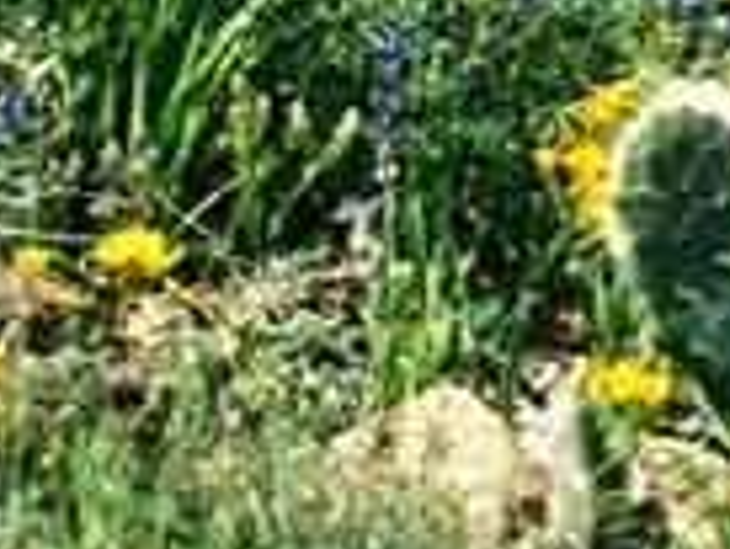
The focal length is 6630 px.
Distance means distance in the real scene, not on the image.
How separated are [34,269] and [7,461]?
348 millimetres

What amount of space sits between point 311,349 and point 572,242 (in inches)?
11.8

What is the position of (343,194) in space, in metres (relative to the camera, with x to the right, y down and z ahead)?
(-0.02, -0.07, 5.44)

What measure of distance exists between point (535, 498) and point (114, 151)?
2.96 feet

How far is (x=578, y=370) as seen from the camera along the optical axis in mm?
5087

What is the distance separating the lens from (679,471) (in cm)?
475

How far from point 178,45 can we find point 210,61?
9 centimetres

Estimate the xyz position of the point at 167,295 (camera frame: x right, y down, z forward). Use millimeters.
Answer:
(-152, 16, 5088)

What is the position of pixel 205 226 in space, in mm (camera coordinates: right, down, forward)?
(-129, -39, 5358)

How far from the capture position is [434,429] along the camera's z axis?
4.51m

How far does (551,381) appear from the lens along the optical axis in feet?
17.0

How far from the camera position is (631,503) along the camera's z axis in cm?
371

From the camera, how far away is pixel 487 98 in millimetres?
5526

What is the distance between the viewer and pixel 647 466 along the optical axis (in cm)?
473

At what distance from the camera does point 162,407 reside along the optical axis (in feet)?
15.8

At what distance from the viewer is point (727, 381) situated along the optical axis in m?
3.48
